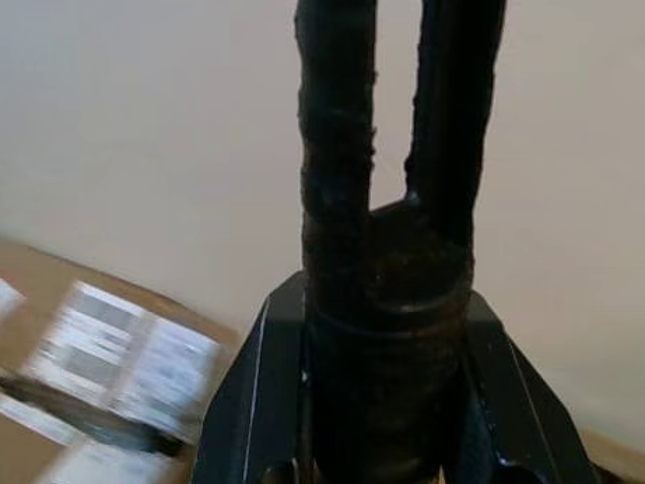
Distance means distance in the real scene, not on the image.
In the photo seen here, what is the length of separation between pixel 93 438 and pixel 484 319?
70.4 centimetres

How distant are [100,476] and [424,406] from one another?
0.660 m

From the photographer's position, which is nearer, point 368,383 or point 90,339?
point 368,383

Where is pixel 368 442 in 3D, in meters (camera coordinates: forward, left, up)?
(0.077, -0.006, -0.027)

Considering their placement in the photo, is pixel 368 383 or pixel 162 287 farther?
pixel 162 287

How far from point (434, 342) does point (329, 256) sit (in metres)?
0.017

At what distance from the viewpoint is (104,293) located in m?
0.774

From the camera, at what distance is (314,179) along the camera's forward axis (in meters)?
0.061

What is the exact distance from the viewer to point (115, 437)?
27.30 inches

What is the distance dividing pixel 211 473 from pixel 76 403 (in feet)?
2.404

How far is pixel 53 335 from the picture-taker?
741 millimetres

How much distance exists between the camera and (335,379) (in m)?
0.073

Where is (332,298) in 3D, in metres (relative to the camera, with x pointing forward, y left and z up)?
(0.067, -0.001, -0.007)

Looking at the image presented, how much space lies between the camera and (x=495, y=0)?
6.0 cm

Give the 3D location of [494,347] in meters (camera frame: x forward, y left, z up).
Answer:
(0.077, -0.023, -0.014)

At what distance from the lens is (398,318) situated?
6.6 centimetres

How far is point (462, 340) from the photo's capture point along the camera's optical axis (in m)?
0.079

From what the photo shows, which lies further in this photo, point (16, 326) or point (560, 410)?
point (16, 326)

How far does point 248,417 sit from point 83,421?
71.6 centimetres

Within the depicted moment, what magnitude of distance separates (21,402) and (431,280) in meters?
0.742

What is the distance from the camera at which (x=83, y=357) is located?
0.738m
